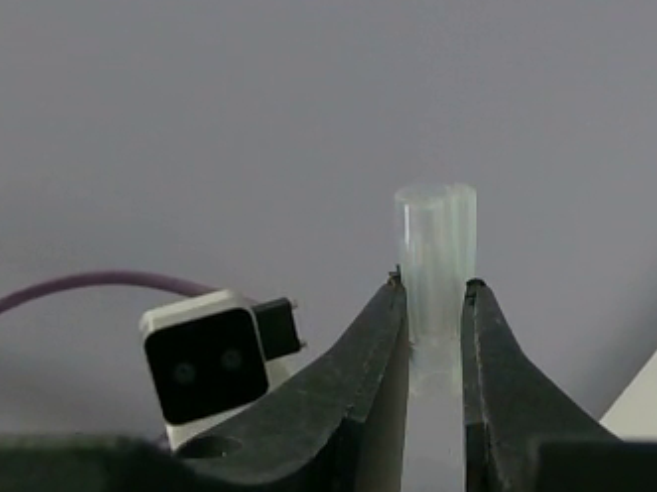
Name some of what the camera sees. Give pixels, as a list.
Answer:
- clear cap [433, 256]

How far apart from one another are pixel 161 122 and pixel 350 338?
26.10 inches

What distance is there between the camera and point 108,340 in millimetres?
749

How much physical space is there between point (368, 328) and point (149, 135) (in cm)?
65.7

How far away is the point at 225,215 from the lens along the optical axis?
75.6cm

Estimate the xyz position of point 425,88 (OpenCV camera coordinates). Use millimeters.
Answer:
(98, -159, 775)

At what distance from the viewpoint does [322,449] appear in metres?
0.076

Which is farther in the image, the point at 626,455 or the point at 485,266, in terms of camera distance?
the point at 485,266

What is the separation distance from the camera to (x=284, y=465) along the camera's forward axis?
2.74 inches

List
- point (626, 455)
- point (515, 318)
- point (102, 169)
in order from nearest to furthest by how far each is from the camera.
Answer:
point (626, 455), point (102, 169), point (515, 318)

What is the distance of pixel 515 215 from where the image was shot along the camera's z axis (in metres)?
0.791

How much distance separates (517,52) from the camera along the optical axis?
78.5 centimetres

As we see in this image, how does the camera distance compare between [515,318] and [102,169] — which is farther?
[515,318]

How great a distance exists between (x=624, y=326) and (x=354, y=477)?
31.36 inches

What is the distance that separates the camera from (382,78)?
0.769m

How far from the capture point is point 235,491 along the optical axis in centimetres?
4.5

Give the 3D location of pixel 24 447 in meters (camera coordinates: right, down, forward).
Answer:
(-0.013, 0.009, 0.038)

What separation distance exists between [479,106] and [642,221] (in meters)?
0.221
